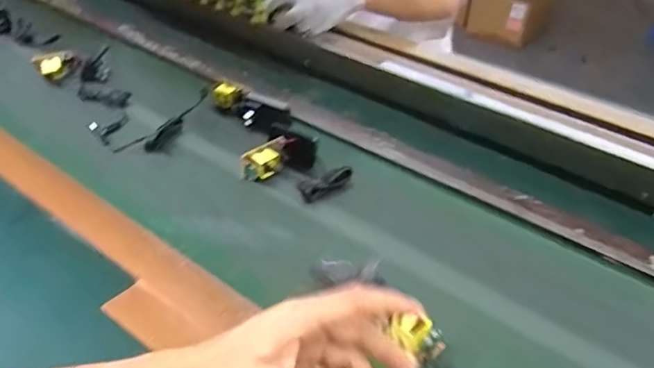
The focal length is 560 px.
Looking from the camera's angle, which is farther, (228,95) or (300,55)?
(300,55)

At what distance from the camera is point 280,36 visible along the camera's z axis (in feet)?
3.09

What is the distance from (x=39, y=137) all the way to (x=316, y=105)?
15.32 inches

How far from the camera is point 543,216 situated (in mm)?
653

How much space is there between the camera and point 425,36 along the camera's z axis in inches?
46.40

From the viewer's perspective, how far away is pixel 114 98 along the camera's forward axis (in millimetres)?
799

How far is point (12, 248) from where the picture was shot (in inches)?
21.65

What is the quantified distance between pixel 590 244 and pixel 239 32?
0.70 meters

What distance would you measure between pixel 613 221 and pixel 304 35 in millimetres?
555

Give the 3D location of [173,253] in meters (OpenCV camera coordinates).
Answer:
(-0.152, 0.069, 0.553)

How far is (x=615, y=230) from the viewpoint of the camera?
65.8cm

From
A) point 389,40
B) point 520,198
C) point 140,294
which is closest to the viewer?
point 140,294

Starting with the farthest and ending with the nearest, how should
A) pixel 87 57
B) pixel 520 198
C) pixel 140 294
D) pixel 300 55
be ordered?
pixel 300 55, pixel 87 57, pixel 520 198, pixel 140 294

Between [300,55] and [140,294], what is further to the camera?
[300,55]

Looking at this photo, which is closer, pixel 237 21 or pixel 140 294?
pixel 140 294

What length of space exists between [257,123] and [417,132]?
0.737ft

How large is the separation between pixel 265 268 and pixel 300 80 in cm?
46.5

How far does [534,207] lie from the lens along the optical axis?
2.170ft

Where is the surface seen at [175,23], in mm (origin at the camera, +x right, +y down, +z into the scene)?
(-305, -322, 1123)

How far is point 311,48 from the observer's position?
93.9 centimetres

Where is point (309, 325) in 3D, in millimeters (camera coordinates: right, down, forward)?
(-10, 84, 331)

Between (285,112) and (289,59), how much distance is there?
241mm

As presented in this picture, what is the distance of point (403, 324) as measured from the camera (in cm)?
48.2
